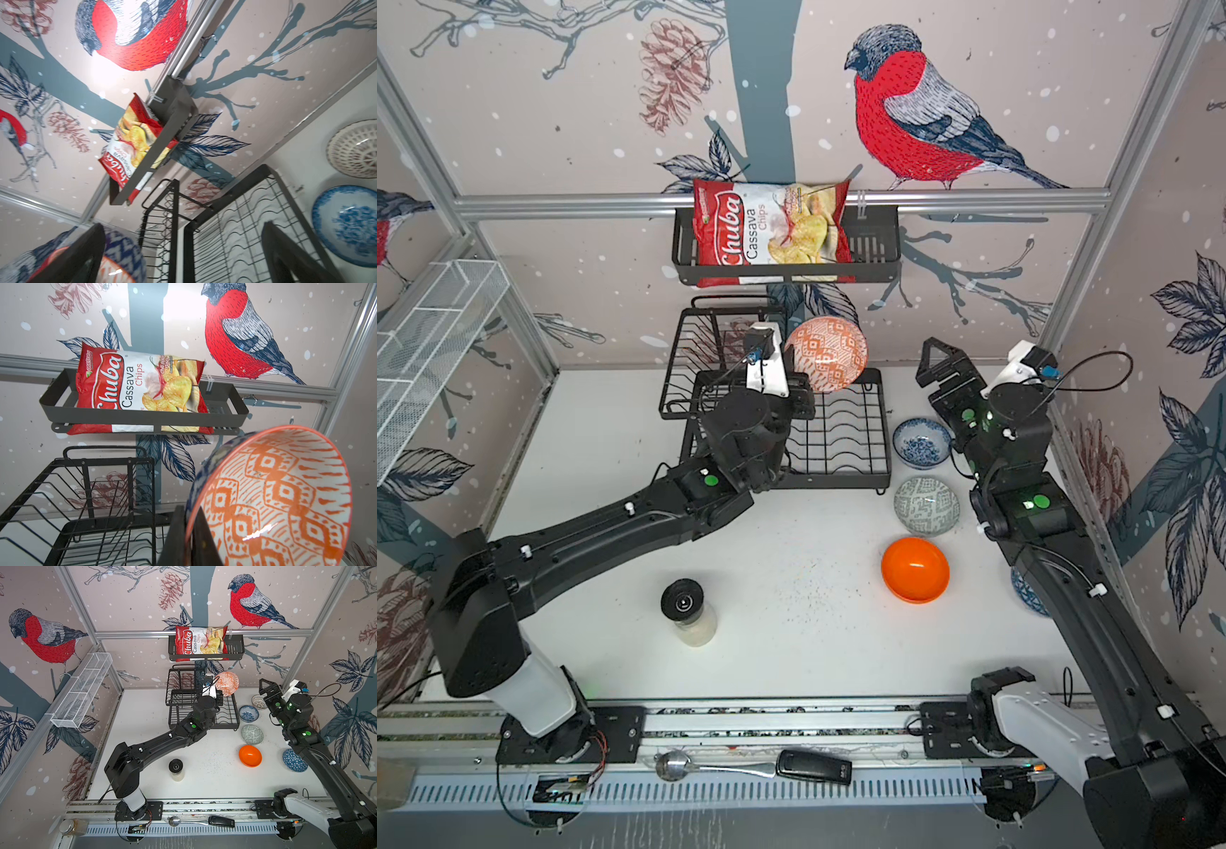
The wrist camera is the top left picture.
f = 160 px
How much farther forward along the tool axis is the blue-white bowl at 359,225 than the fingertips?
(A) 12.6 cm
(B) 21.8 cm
A
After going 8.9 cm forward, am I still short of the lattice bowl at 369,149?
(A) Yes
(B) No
A
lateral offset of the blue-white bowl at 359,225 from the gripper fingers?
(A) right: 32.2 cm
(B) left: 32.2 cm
A
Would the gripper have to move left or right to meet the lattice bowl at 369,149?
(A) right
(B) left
A
